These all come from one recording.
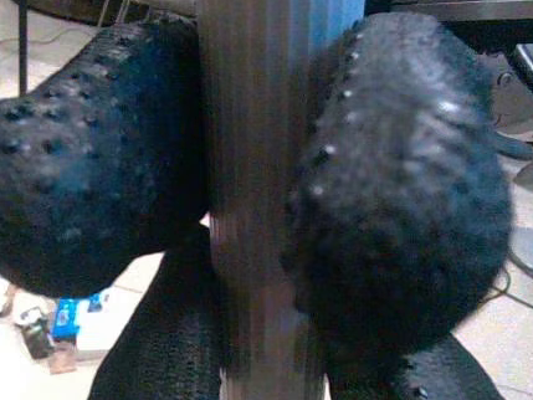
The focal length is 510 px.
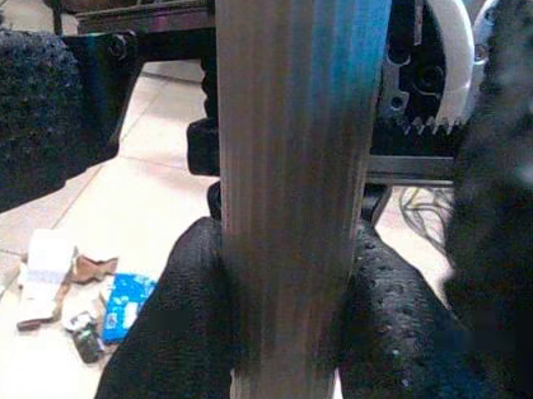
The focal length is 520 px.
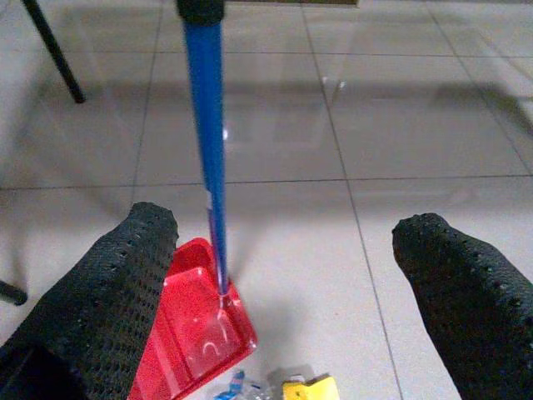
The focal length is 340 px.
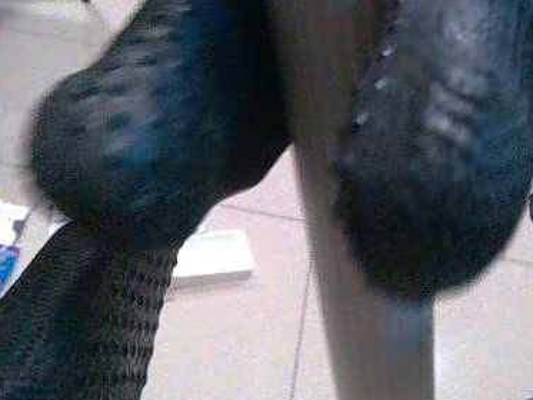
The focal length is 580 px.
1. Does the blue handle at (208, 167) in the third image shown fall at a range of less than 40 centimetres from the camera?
Yes.
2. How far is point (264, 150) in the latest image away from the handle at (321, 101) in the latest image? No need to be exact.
The handle at (321, 101) in the latest image lies at a distance from point (264, 150) in the latest image of about 1 centimetre.
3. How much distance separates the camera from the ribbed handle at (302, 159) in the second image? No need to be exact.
From the lens, the ribbed handle at (302, 159) in the second image is about 7 centimetres away.
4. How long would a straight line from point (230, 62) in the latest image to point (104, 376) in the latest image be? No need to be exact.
Point (230, 62) in the latest image and point (104, 376) in the latest image sit about 4 centimetres from each other.
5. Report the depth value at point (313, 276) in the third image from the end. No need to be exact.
From where the picture was taken, point (313, 276) in the third image from the end is about 8 centimetres away.
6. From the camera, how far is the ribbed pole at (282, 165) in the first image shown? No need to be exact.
The distance from the camera to the ribbed pole at (282, 165) in the first image shown is 7 centimetres.
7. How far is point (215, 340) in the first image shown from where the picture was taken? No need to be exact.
Along the camera's viewing axis, point (215, 340) in the first image shown is 7 centimetres out.
